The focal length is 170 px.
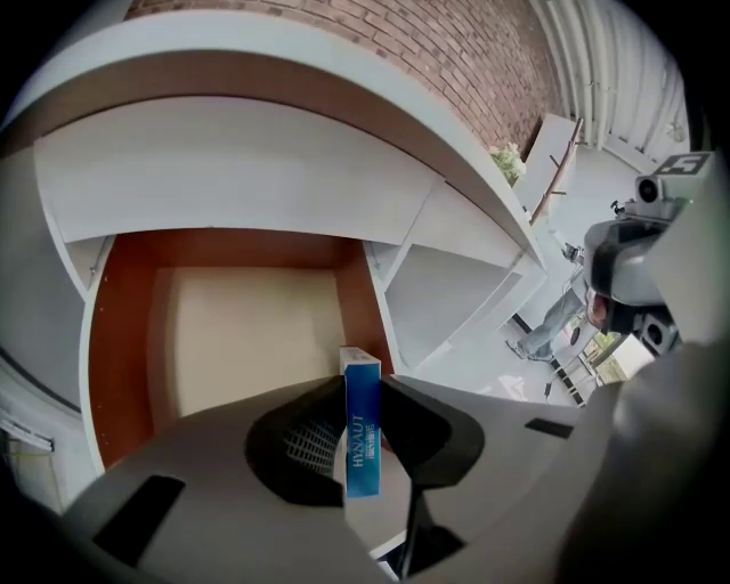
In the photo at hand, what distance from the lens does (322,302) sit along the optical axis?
0.256 m

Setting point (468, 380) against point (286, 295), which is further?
point (468, 380)

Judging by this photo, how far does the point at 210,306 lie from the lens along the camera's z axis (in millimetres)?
183

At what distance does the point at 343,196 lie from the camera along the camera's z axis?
109mm

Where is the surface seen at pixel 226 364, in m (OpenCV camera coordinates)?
(-0.167, 0.086, 0.170)

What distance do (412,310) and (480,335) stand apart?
25.98 inches

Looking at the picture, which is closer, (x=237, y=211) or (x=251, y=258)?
(x=237, y=211)

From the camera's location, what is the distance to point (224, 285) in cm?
19.9

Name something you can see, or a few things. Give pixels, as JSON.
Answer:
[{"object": "drawer", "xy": [127, 342]}]

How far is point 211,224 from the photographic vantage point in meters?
0.081

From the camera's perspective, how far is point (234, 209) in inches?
3.23

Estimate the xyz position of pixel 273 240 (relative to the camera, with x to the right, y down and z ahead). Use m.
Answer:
(-0.115, -0.069, 0.201)

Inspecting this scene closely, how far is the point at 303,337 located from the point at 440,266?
542 mm

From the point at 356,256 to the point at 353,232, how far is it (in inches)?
3.43

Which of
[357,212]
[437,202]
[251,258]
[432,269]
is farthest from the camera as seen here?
[432,269]

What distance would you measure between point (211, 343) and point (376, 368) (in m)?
0.210

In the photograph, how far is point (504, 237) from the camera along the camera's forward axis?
0.283 meters

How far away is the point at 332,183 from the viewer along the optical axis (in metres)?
0.099
